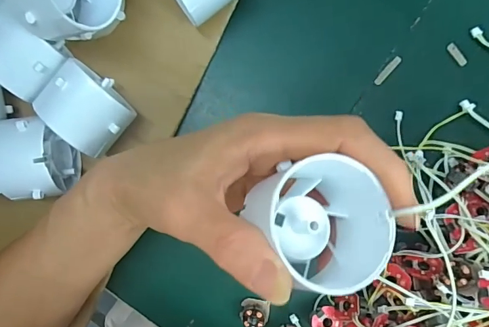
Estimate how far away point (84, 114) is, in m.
0.222
